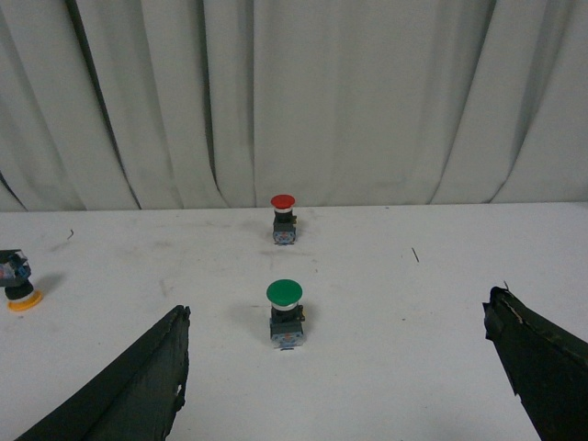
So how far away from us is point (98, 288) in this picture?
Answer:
around 523 mm
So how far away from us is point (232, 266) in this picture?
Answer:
around 555 mm
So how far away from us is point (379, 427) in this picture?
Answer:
around 339 mm
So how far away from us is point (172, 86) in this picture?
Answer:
around 556 mm
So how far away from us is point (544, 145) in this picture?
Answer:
around 622 mm
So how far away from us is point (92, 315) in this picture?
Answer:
around 474 mm
